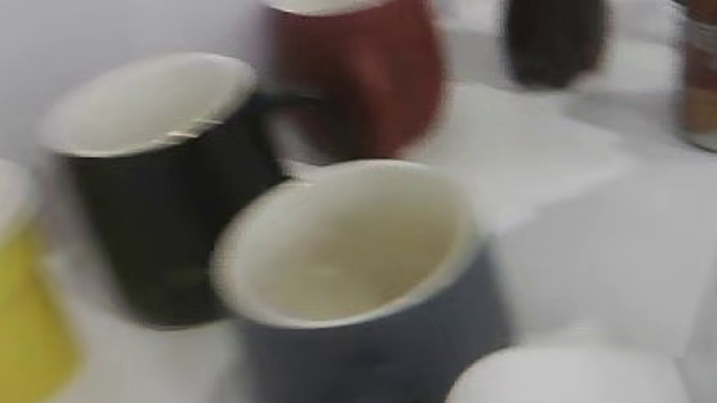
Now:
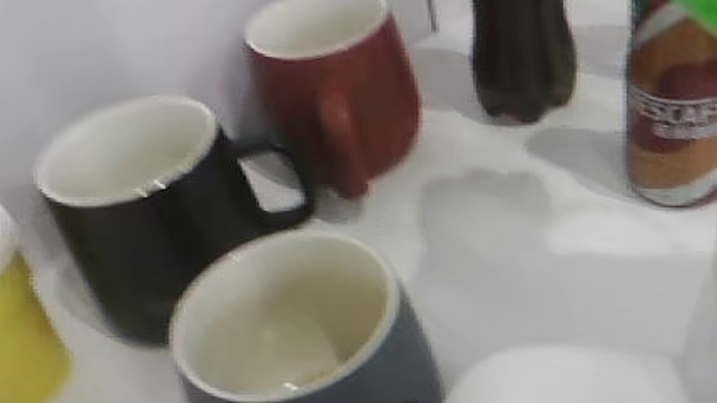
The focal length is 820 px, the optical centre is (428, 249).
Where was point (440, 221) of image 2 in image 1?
[480, 186]
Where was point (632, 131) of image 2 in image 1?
[688, 74]
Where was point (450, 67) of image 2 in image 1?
[469, 46]
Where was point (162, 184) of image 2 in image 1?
[192, 134]
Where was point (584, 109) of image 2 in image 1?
[620, 73]
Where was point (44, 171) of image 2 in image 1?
[55, 130]
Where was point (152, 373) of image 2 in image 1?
[178, 353]
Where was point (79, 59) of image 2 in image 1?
[85, 27]
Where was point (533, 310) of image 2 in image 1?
[597, 264]
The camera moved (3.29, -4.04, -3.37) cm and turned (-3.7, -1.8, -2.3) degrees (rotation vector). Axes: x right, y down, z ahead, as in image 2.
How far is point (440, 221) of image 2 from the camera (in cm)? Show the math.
Same point in image 1: (480, 186)
Lens distortion: small
Corrected for the turn = (480, 186) rotated by (3.7, 1.8, 2.3) degrees = (510, 135)
Parallax in y = 135 − 221 = -86 px
Pixels from centre = 135 − 249 = -114 px
Depth = (focal length × move down − pixels from centre × move ahead) / parallax = (820 × (-4.04) − (-114) × (-3.37)) / (-86) = (-3312.8 − 384.18) / (-86) = -3696.98 / (-86) = 43.0 cm
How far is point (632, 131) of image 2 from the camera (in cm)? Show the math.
Same point in image 1: (688, 74)
Lens distortion: small
Corrected for the turn = (688, 74) rotated by (3.7, 1.8, 2.3) degrees = (729, 27)
Parallax in y = 27 − 131 = -104 px
Pixels from centre = 27 − 249 = -222 px
Depth = (focal length × move down − pixels from centre × move ahead) / parallax = (820 × (-4.04) − (-222) × (-3.37)) / (-104) = (-3312.8 − 748.14) / (-104) = -4060.94 / (-104) = 39.0 cm
